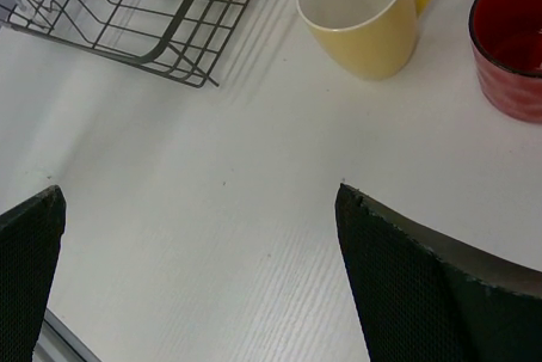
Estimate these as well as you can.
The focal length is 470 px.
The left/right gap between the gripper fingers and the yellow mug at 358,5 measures 13 cm right.
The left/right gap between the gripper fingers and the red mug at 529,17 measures 24 cm right.
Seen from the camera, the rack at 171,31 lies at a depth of 41 cm.
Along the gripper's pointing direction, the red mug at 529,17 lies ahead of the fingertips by 20 cm.
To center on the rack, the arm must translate left.
